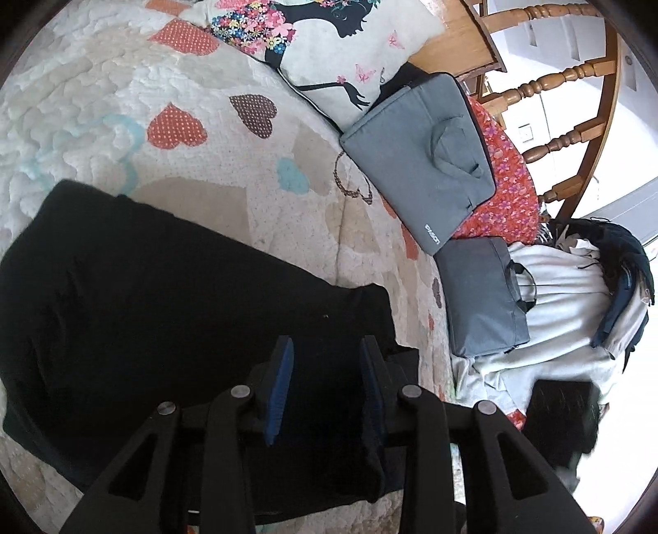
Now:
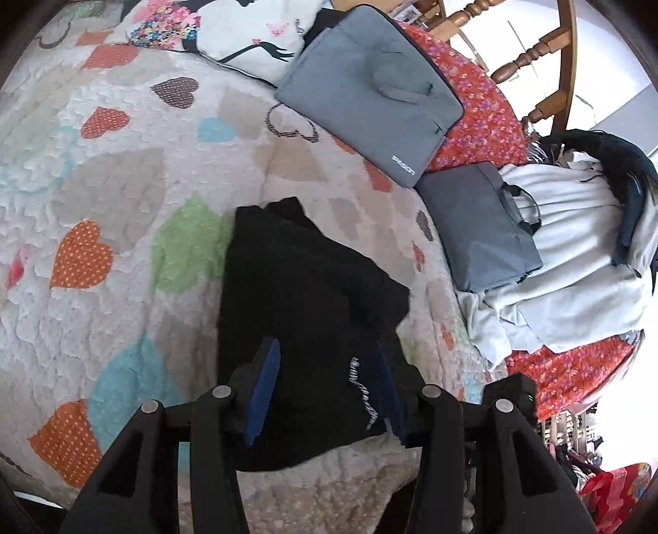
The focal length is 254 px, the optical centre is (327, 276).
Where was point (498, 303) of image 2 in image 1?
[484, 369]
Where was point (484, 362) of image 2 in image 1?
hidden
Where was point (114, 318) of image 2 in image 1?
hidden
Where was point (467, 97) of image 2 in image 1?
[502, 179]
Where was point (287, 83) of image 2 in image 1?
[355, 133]
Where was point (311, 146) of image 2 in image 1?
[368, 209]
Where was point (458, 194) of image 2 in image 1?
[470, 265]
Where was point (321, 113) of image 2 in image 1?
[377, 171]
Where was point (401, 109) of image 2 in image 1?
[445, 182]
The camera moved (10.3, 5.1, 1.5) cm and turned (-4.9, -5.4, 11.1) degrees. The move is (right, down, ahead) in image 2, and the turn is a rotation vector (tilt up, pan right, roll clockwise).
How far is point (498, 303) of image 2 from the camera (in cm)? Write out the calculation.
Match in image 1: (484, 369)
Lens distortion: too large to triangulate
Depth ≈ 53.6 cm
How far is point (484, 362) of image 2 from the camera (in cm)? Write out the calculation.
Match in image 1: hidden, so can't triangulate
Depth ≈ 49.5 cm
